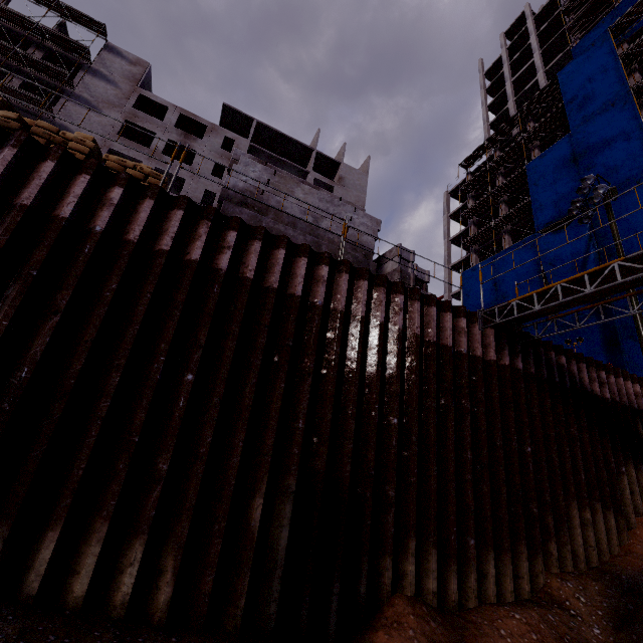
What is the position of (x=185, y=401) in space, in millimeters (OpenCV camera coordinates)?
(-2114, 1240, 4992)

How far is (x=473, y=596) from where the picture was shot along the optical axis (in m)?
6.06

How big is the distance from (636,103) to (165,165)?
129 feet

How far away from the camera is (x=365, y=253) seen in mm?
8484

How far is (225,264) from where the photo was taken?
5957 millimetres

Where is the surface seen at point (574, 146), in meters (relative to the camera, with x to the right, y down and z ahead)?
(20.94, -14.53, 26.64)

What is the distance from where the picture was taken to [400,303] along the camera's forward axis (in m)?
7.51

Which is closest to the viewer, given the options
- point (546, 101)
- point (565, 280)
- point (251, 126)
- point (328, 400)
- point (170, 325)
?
point (170, 325)

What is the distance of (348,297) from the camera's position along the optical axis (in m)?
7.03

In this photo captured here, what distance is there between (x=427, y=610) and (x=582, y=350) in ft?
75.8

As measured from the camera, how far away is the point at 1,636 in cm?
304

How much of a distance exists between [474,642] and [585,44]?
50.5m

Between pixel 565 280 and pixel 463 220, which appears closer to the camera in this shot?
pixel 565 280

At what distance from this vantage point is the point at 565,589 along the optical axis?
6.60 meters

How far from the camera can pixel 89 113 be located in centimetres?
3045

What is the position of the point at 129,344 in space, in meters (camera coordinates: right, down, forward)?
(-2.93, 0.34, 4.90)

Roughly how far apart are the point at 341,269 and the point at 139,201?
4.08 metres

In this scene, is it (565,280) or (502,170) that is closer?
(565,280)

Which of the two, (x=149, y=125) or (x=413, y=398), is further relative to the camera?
(x=149, y=125)

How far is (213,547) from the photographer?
458cm

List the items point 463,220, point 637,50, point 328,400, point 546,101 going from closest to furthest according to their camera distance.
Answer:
point 328,400 < point 637,50 < point 546,101 < point 463,220

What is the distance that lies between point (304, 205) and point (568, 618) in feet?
33.1

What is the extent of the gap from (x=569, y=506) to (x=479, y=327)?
490 cm
